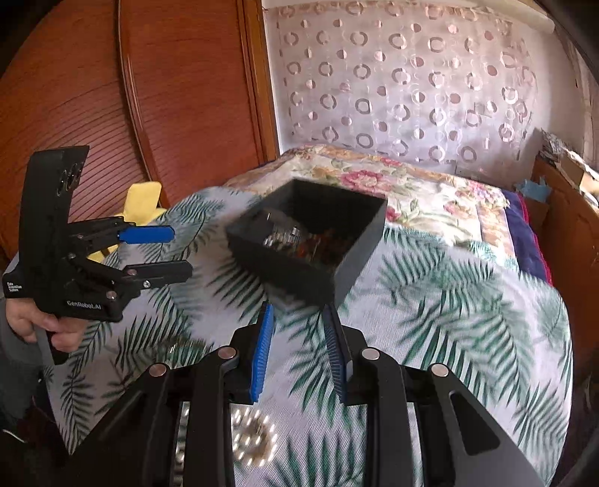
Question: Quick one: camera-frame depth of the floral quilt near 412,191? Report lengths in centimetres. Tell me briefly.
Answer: The floral quilt near 412,191 sits 94.4cm from the camera.

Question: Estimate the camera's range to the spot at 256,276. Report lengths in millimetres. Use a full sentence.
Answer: In camera coordinates, the spot at 256,276 has a depth of 247mm.

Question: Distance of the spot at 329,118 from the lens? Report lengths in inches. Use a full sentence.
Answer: Relative to the camera, the spot at 329,118 sits at a depth of 72.9in.

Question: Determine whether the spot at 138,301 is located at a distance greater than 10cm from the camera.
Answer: yes

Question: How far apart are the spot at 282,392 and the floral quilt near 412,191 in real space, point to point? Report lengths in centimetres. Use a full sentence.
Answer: A straight line from the spot at 282,392 to the floral quilt near 412,191 would be 103.1cm long.

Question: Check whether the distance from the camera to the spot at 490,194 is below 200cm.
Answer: yes

